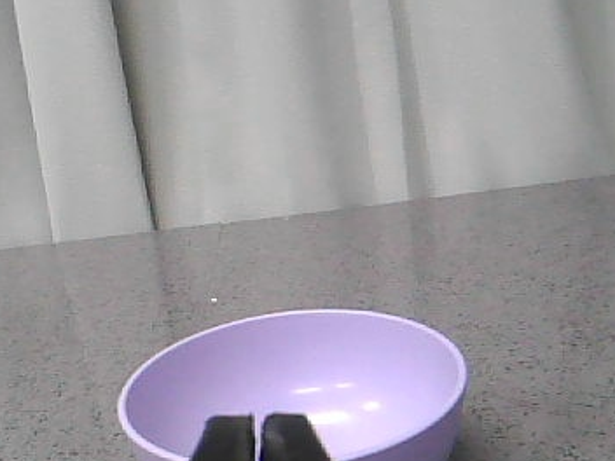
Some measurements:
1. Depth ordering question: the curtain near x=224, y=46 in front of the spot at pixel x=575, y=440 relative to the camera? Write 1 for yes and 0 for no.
0
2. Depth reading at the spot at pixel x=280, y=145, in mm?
787
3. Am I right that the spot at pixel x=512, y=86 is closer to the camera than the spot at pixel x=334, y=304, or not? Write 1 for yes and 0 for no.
0
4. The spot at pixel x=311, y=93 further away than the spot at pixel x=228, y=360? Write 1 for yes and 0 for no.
1
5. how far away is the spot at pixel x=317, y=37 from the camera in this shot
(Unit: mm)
766
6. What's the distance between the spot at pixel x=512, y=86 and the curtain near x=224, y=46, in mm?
255
